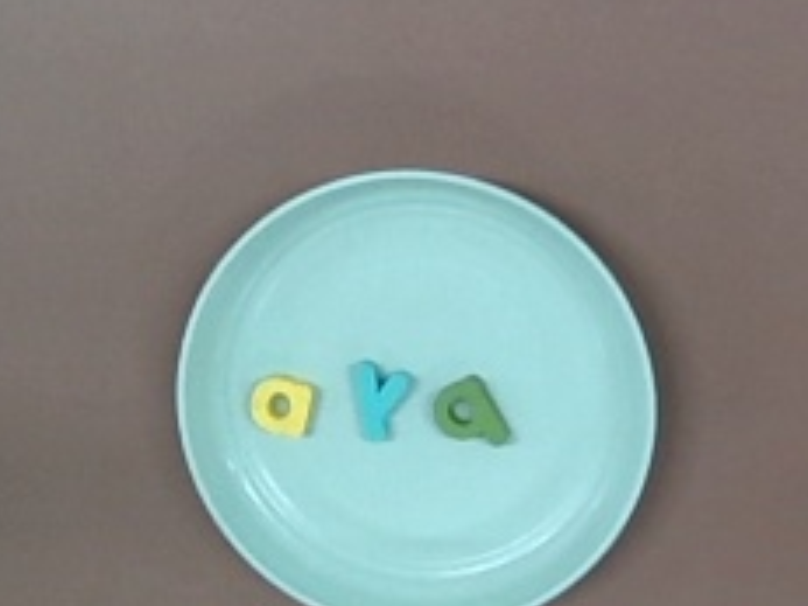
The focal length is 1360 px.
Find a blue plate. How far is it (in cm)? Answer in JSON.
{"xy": [414, 376], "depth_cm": 57.5}
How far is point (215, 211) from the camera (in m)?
0.571
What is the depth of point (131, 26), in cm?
55.7
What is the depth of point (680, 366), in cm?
57.2
